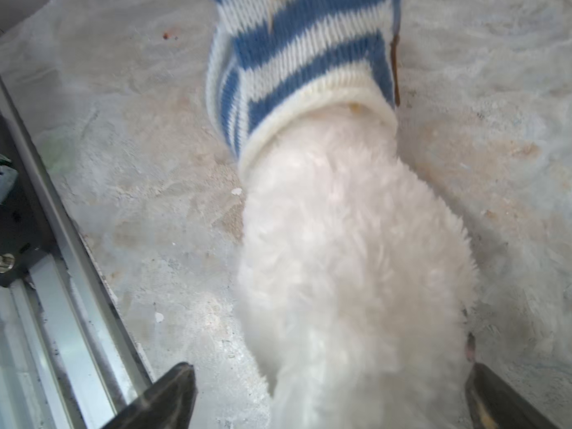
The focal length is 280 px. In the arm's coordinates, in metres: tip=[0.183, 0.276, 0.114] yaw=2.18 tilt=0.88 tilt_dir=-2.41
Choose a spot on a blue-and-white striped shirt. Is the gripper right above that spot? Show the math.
Blue-and-white striped shirt: pixel (303, 53)
Spot straight below the gripper: (343, 364)
Gap right in the picture ≈ -0.003 m
Gap up in the picture ≈ 0.108 m
Picture right, in the arm's axes = (cos(yaw), sin(yaw)) = (cos(2.18), sin(2.18)) = (-0.572, 0.820)
Picture up, in the arm's axes = (-sin(yaw), cos(yaw)) = (-0.820, -0.572)
Move = gap right × picture right + gap up × picture up = -0.003 × (-0.572, 0.820) + 0.108 × (-0.820, -0.572) = (-0.087, -0.064) m
New position = tip + move = (0.183, 0.276) + (-0.087, -0.064) = (0.096, 0.212) m
Distance to move = √((-0.087)² + (-0.064)²) = 0.108 m
Lined up (within 0.02 m)? 0.108 ≥ 0.02, so no
